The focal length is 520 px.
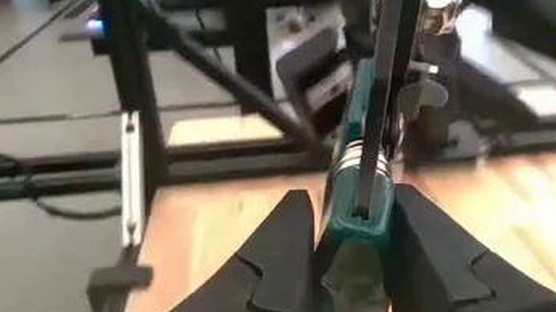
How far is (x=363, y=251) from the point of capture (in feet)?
0.292

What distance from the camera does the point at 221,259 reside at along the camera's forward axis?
0.548 m

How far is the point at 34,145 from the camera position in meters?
2.566

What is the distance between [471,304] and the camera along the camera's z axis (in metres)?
0.062

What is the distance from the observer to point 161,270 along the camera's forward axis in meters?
0.541

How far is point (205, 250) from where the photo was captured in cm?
56.5

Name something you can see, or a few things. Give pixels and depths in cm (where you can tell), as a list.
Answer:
- metal collar [350, 153]
- green grip [353, 230]: 8.8 cm

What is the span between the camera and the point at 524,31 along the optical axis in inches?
9.87

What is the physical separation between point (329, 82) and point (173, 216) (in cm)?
40.1

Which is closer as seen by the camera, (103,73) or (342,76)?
(342,76)

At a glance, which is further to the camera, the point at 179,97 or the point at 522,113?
the point at 179,97

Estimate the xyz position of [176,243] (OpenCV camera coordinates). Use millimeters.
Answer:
(-109, 94, 577)

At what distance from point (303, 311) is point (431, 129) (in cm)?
62.4

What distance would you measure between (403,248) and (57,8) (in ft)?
17.594

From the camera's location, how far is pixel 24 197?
2.216ft

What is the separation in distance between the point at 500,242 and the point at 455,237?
510 millimetres

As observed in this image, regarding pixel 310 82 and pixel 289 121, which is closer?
pixel 310 82

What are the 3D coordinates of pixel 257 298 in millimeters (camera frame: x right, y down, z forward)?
(-2, 17, 64)
